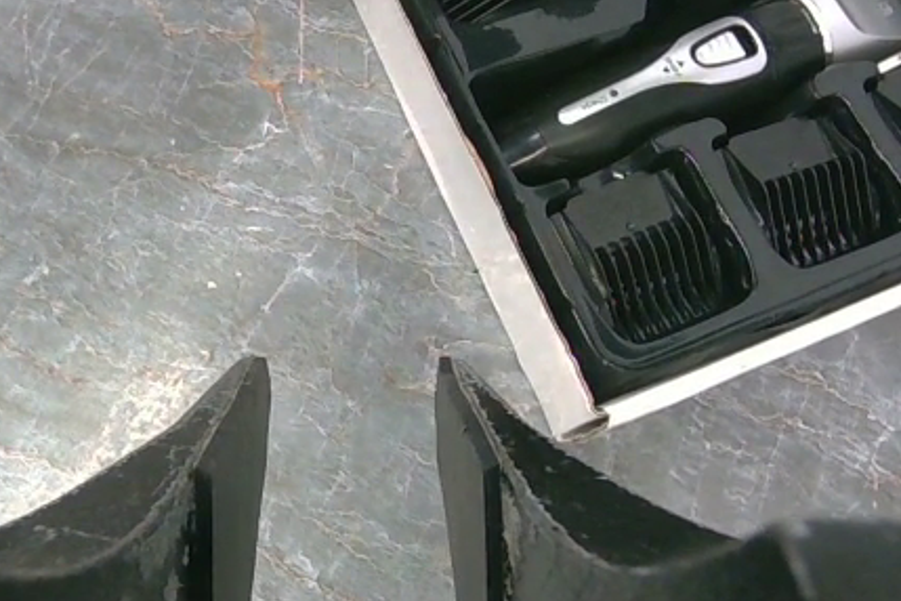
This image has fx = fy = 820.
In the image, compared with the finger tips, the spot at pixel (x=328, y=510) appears lower.
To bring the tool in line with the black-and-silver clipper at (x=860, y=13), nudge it right.
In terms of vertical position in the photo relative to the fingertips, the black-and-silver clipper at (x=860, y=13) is further up.
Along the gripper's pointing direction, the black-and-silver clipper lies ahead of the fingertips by 17.7 centimeters.
